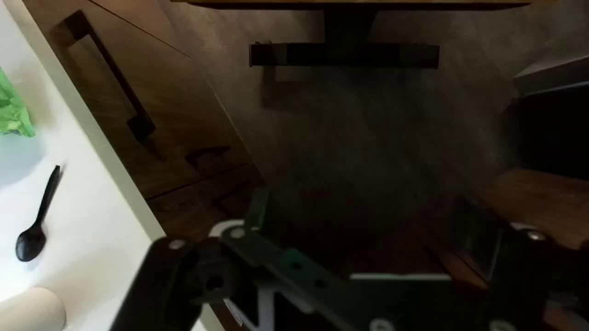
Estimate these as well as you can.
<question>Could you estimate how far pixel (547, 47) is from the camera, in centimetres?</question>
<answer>Maybe 115.6 centimetres.</answer>
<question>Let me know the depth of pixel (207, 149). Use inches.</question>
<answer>Depth: 32.7 inches.</answer>
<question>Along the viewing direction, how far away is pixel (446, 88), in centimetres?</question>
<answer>Roughly 119.9 centimetres from the viewpoint.</answer>
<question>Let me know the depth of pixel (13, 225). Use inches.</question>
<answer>17.5 inches from the camera.</answer>
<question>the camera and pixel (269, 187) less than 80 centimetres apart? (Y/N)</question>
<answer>N</answer>
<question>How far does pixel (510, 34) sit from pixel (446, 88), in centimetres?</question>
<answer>Approximately 27.3 centimetres.</answer>
